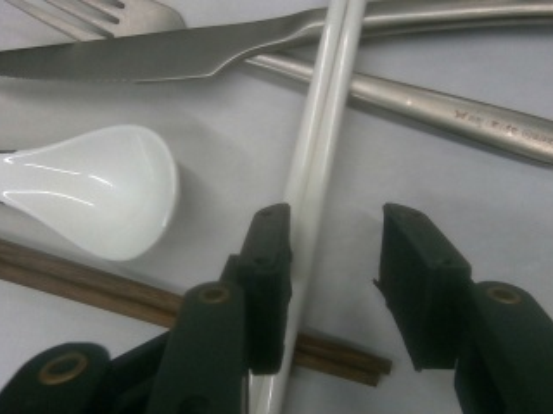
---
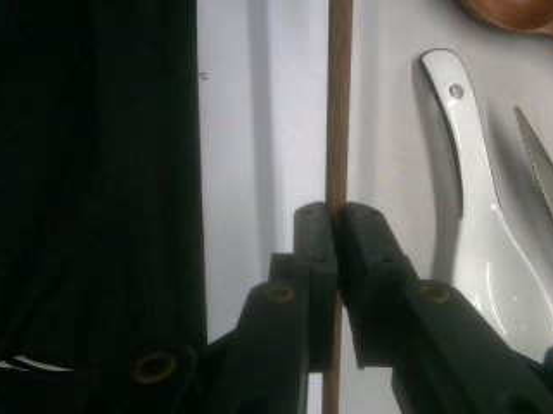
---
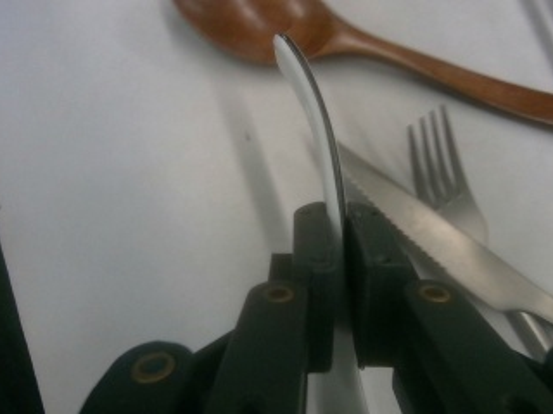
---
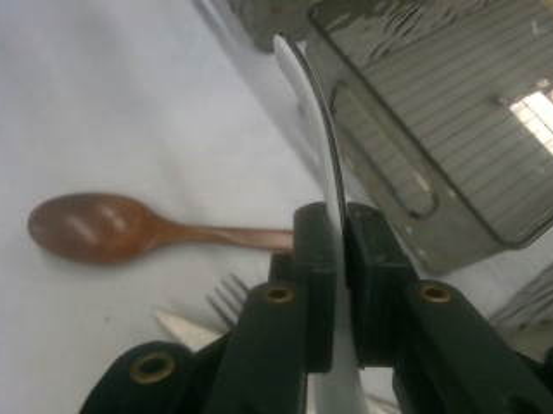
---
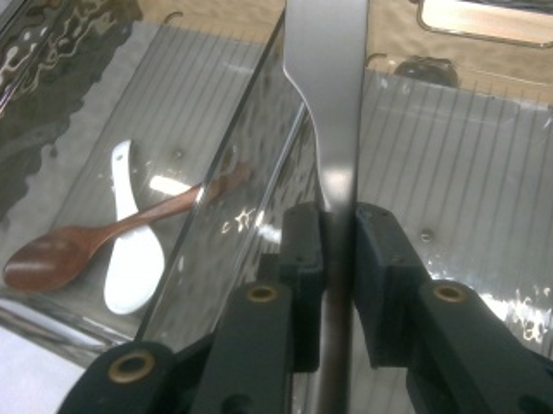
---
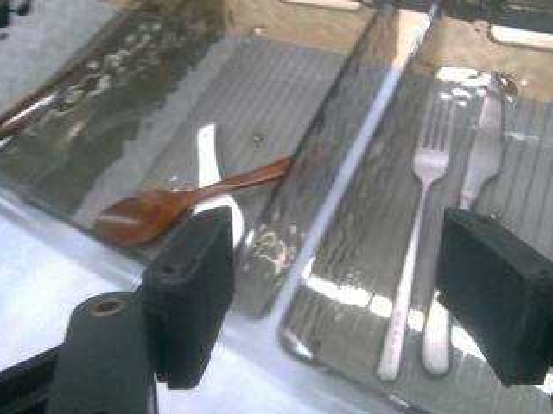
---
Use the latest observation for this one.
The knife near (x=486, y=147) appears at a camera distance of 25.7 cm.
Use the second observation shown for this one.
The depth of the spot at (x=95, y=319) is 20.3 cm.
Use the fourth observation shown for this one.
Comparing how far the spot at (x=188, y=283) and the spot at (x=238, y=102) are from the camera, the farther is the spot at (x=238, y=102).
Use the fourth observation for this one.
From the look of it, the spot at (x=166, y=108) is 25.6 cm from the camera.
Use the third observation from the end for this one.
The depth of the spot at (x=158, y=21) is 28.2 cm.
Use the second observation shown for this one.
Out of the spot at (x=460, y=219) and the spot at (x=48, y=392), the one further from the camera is the spot at (x=48, y=392).
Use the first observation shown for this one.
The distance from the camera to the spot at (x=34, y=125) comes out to 14.6 cm.
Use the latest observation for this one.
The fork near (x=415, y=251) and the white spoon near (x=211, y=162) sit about 16.1 cm from each other.
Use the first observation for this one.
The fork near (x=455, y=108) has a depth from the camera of 11.3 cm.
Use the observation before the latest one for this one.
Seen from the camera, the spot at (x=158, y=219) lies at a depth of 25.4 cm.
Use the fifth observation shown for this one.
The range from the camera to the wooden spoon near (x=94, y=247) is 25.7 cm.
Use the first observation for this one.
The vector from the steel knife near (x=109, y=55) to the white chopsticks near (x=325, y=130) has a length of 7.7 cm.
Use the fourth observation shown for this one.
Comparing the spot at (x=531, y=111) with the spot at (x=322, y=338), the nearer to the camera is the spot at (x=322, y=338).
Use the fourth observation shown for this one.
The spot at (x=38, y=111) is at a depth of 25.2 cm.
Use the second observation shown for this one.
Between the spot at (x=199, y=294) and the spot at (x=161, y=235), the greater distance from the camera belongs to the spot at (x=161, y=235).
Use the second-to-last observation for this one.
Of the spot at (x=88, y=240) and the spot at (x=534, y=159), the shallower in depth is the spot at (x=534, y=159).
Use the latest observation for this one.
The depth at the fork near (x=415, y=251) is 23.6 cm.
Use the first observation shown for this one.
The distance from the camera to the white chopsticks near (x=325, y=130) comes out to 11.8 cm.
